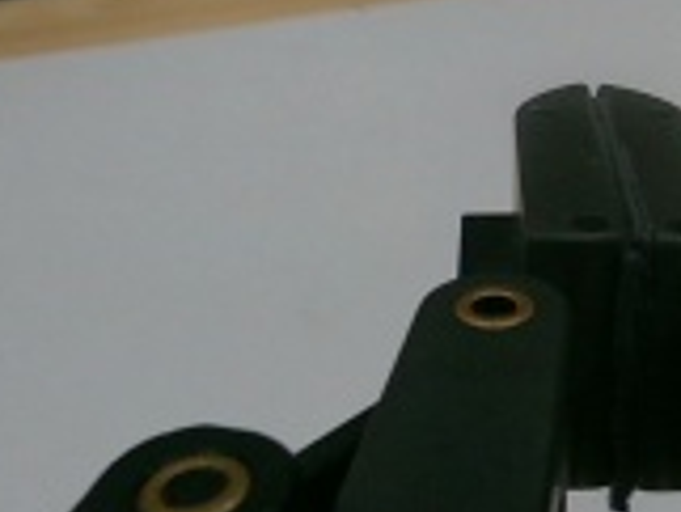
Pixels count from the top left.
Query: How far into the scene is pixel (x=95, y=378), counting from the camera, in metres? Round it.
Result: It's 0.28 metres away.
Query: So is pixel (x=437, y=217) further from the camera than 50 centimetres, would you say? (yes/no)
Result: No.
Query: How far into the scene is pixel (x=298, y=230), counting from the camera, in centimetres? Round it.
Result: Looks like 31 centimetres.
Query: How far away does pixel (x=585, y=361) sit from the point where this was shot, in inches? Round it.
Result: Pixel (x=585, y=361) sits about 3 inches away.
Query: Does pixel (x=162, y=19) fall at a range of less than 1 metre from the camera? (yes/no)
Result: Yes.
